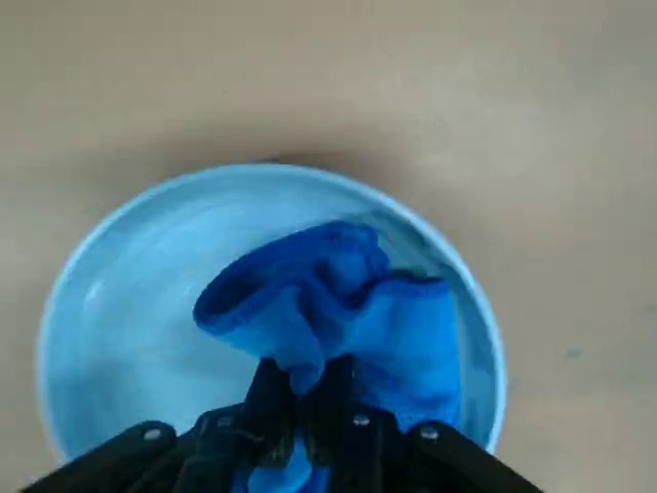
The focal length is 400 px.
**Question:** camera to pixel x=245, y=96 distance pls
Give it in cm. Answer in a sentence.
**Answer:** In camera coordinates, pixel x=245, y=96 has a depth of 16.7 centimetres.

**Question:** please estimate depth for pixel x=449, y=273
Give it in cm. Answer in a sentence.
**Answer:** The image puts pixel x=449, y=273 at a depth of 15.9 centimetres.

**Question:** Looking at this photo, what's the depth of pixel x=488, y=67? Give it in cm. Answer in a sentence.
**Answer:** Pixel x=488, y=67 is at a depth of 16.1 centimetres.

